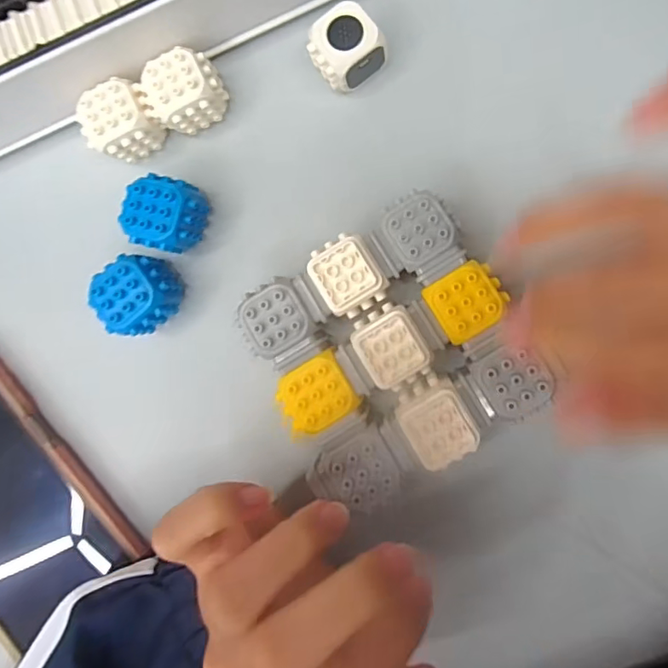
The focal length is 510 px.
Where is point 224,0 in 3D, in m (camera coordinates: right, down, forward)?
(-0.059, -0.180, 0.249)

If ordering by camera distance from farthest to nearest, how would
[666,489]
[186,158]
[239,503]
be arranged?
[186,158]
[666,489]
[239,503]

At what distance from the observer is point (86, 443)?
0.991 ft

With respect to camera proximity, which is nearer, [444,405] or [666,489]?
[444,405]

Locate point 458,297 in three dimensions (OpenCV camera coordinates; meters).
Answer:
(0.058, -0.019, 0.228)

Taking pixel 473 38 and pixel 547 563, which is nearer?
pixel 473 38

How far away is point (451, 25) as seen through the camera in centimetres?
24.4

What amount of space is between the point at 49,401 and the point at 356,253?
19.6cm

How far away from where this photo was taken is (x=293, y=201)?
27.0 cm

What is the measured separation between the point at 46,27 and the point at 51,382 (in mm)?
188

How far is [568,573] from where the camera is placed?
26.7cm

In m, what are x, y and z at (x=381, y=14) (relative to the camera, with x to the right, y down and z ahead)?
(0.026, -0.177, 0.252)

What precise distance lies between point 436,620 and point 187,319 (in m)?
0.196

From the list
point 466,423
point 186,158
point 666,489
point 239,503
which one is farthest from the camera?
point 186,158

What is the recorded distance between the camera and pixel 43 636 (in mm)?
263

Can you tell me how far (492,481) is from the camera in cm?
27.4

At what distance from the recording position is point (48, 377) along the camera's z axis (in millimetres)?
305

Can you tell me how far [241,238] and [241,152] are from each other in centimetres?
4.9

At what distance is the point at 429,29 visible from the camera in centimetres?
24.7

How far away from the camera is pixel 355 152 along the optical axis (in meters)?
0.261

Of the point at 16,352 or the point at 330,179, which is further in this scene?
the point at 16,352

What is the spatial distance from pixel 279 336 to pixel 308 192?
82 millimetres

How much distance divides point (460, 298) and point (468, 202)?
58 millimetres
